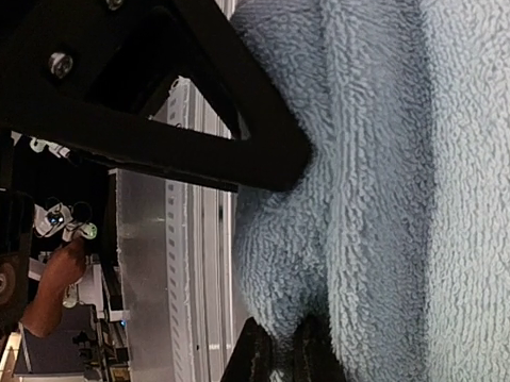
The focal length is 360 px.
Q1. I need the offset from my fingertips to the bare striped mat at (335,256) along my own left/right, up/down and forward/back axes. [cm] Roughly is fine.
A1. no bare striped mat in this image

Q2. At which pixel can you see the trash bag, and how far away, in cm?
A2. not found

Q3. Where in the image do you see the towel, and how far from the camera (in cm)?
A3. (489,159), 6 cm

